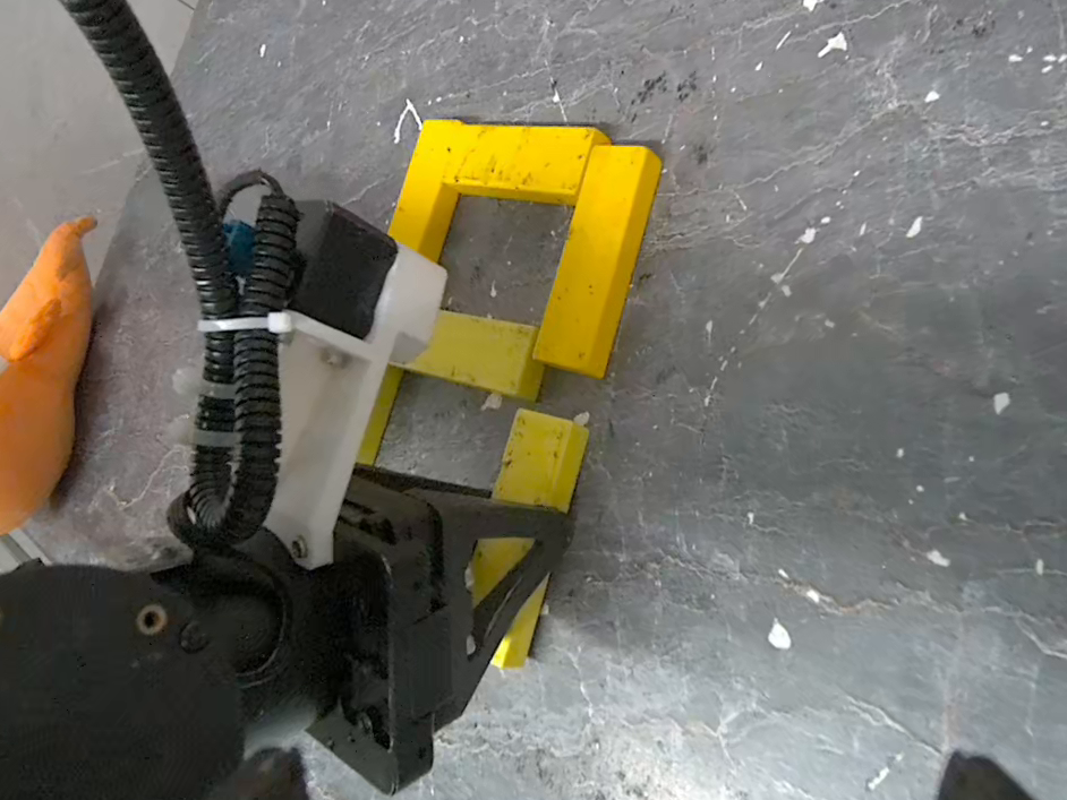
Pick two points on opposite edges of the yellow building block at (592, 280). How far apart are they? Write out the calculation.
True size ≈ 9.0 cm
Endpoints: (567, 369), (631, 146)
Size in pixels = √((631 − 567)² + (369 − 146)²) = 232 px
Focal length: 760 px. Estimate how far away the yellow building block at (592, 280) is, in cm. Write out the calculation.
Distance from the camera = focal length × true size ÷ size in pixels = 760 × 9.0 ÷ 232 = 29.5 cm
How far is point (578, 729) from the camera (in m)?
0.279
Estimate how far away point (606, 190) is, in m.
0.316
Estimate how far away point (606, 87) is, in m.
0.352
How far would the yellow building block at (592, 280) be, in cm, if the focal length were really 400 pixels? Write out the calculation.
Distance from the camera = focal length × true size ÷ size in pixels = 400 × 9.0 ÷ 232 = 15.5 cm
